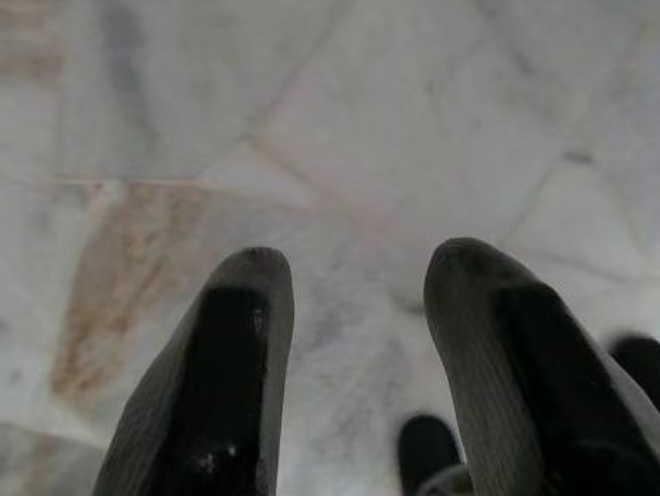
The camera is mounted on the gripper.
**Question:** I'm trying to figure out if the spot at pixel (x=97, y=59) or the spot at pixel (x=373, y=493) is closer to the camera. Which?
A) the spot at pixel (x=373, y=493) B) the spot at pixel (x=97, y=59)
**Answer:** A) the spot at pixel (x=373, y=493)

**Question:** I'm trying to figure out if the spot at pixel (x=330, y=340) or the spot at pixel (x=20, y=35) is closer to the camera. Which?
A) the spot at pixel (x=330, y=340) B) the spot at pixel (x=20, y=35)
**Answer:** A) the spot at pixel (x=330, y=340)

**Question:** 1 metre — is the spot at pixel (x=256, y=92) closer than that to the camera?
A) No B) Yes
**Answer:** B) Yes

**Question:** Give the depth of the spot at pixel (x=353, y=458) relative to the camera.
A) 2.540 metres B) 1.294 metres C) 0.659 metres
**Answer:** C) 0.659 metres

**Question:** What is the depth value of the spot at pixel (x=529, y=77)?
A) 1.350 metres B) 2.553 metres C) 4.827 metres D) 0.714 metres
**Answer:** D) 0.714 metres

**Question:** How far is the spot at pixel (x=353, y=458) away from the spot at pixel (x=256, y=92)?
A) 0.457 metres B) 0.290 metres
**Answer:** A) 0.457 metres

**Question:** So how far is the spot at pixel (x=373, y=493) from the spot at pixel (x=529, y=77)?
A) 0.530 metres B) 0.204 metres C) 0.127 metres D) 0.329 metres
**Answer:** A) 0.530 metres

